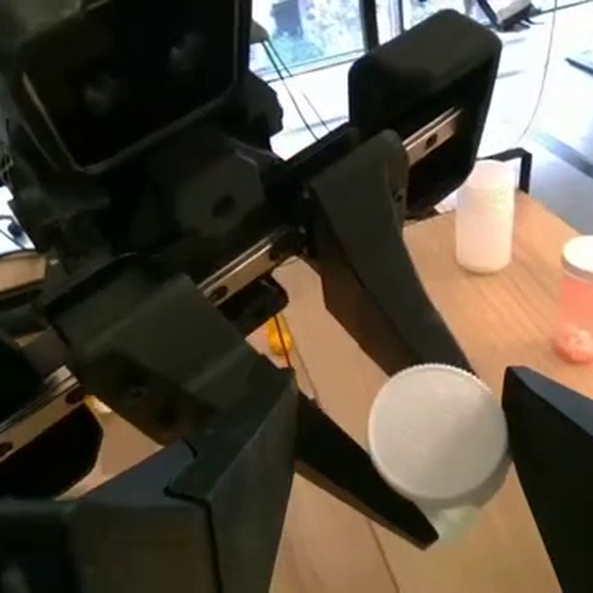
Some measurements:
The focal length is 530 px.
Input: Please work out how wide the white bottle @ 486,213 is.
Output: 3.3 centimetres
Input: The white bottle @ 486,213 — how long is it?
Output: 6.7 centimetres
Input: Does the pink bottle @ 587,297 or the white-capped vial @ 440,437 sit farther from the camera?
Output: the pink bottle
